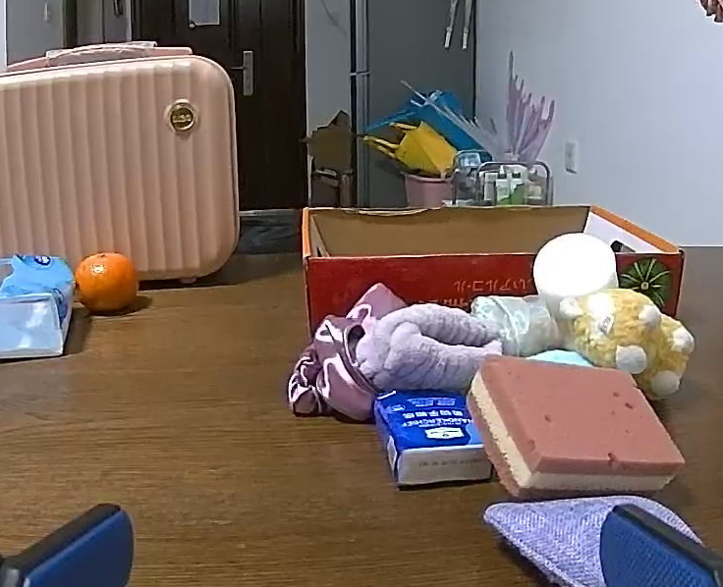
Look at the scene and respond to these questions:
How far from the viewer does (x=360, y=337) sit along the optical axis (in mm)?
461

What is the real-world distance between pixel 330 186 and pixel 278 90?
81.6 centimetres

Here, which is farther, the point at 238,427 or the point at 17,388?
the point at 17,388

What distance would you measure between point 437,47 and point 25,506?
3118 mm

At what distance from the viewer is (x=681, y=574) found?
0.339 ft

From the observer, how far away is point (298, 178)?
199.54 inches

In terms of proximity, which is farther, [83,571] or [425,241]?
[425,241]

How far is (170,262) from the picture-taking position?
0.731 meters

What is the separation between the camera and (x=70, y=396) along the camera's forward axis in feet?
1.614

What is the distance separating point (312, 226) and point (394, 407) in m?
0.319

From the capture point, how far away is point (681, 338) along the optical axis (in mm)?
453

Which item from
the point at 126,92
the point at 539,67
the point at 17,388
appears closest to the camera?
the point at 17,388

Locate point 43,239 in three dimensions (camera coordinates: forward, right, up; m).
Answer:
(0.704, -0.325, 0.059)

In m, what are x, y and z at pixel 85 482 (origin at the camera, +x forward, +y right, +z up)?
(0.381, -0.155, -0.104)

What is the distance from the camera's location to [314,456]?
41.2 centimetres

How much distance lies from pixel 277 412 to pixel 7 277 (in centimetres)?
28.5

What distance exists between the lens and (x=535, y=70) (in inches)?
94.99

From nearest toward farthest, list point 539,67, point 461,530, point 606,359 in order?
point 461,530 → point 606,359 → point 539,67

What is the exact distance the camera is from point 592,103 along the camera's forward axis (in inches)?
76.52

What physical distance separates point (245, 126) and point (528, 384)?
4798 millimetres

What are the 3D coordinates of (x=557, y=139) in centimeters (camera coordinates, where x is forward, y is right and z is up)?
(222.7, 61.4, 48.8)

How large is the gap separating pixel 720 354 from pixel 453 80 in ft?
9.388

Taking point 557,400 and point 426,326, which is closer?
point 557,400
